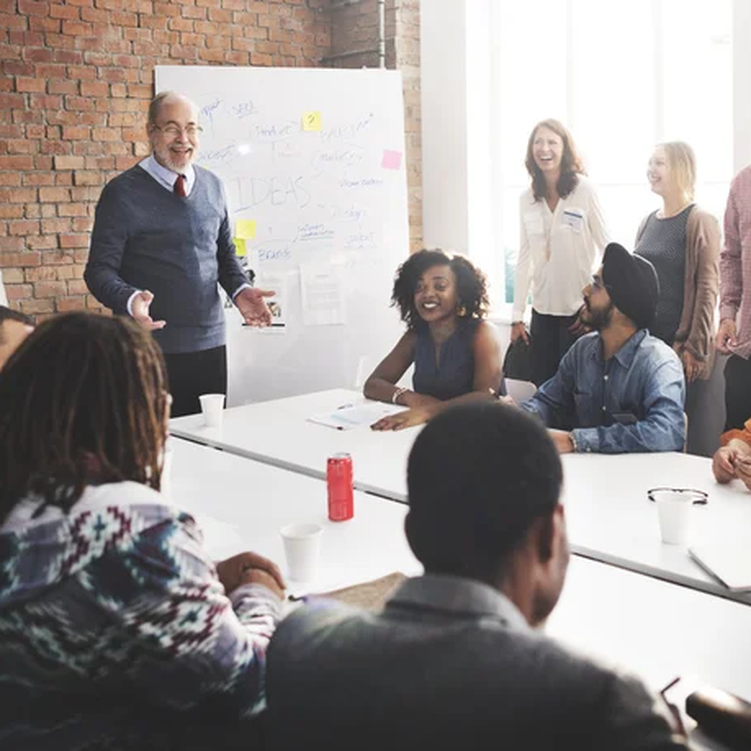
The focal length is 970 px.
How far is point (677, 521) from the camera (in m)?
1.959
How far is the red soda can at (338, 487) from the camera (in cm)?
222.9
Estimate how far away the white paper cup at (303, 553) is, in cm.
185.4
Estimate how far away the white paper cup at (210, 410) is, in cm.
328.1
